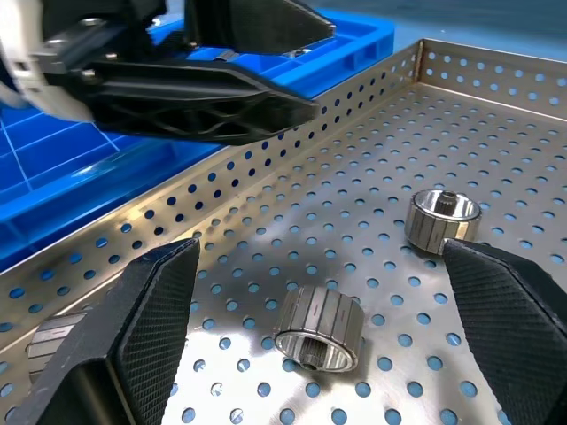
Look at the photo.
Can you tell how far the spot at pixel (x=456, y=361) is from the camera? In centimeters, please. 15.2
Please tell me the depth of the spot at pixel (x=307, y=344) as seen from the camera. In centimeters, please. 14.7
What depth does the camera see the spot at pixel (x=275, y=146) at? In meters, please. 0.257
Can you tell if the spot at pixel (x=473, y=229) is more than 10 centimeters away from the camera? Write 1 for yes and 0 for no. 1
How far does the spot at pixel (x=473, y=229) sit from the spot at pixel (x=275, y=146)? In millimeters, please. 141
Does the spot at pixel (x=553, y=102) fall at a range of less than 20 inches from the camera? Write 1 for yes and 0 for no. 1
